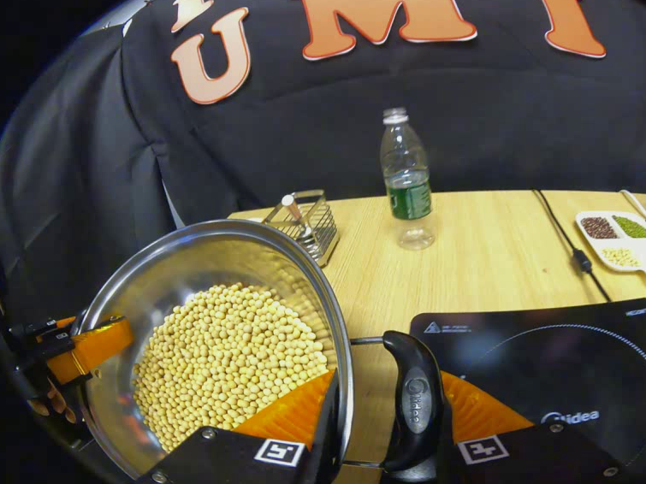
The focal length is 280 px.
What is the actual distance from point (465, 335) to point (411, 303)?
4.61 inches

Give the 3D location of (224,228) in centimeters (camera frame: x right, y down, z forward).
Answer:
(-7.9, -1.2, 20.9)

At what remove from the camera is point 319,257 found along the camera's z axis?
1.411ft

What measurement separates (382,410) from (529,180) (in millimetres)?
585

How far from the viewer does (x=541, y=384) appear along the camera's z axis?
0.135 metres

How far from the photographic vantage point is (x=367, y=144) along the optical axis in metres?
0.581

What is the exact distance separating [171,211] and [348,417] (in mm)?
994

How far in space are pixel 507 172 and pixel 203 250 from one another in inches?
23.17

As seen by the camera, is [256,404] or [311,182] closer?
[256,404]

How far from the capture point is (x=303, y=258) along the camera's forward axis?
15.6 centimetres

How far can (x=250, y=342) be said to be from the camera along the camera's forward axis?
7.98 inches

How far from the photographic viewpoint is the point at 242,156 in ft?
2.299

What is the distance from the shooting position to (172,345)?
21.0 centimetres

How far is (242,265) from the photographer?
0.741ft

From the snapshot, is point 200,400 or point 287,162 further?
point 287,162

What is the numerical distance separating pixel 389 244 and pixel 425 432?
0.373 metres

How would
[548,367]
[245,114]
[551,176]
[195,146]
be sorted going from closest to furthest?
[548,367]
[551,176]
[245,114]
[195,146]

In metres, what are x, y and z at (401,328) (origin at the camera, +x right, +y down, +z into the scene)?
(0.086, 0.112, 0.289)

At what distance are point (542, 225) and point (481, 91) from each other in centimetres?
31.5

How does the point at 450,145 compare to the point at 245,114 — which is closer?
the point at 450,145

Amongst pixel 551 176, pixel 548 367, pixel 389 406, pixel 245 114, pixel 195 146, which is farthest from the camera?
pixel 195 146

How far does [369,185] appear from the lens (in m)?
0.654

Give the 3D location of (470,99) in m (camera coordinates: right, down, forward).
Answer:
(0.266, -0.324, 0.412)
